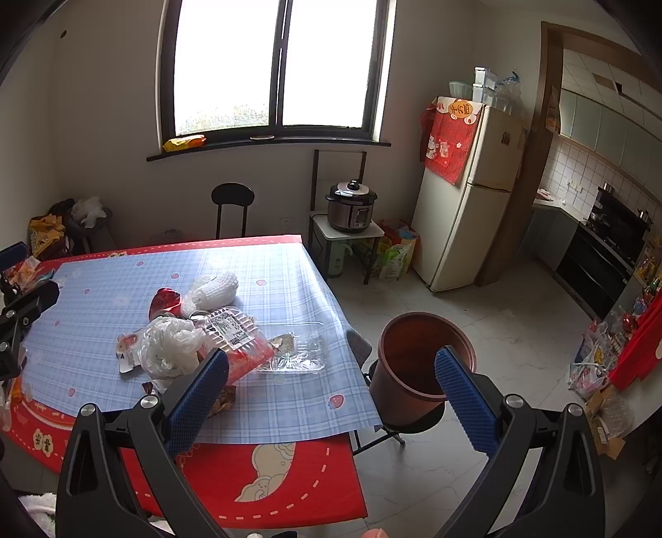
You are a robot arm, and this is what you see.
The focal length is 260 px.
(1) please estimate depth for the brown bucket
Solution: About 18.9 inches
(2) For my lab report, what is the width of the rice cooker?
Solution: About 10.7 inches
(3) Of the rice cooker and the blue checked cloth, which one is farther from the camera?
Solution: The rice cooker
